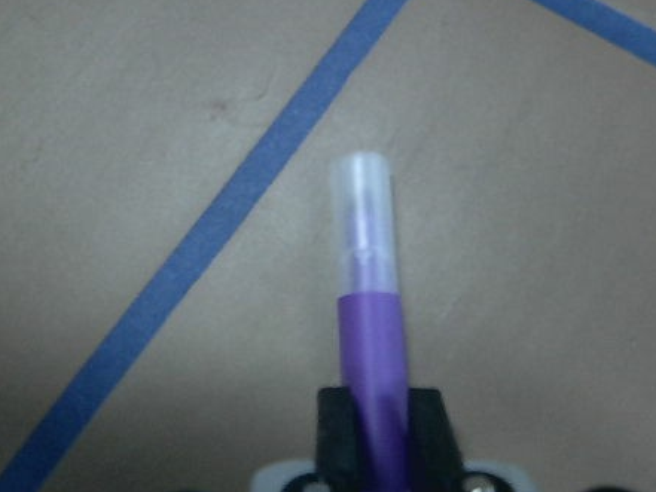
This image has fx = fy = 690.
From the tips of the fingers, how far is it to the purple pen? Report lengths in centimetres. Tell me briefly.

2.7cm away.

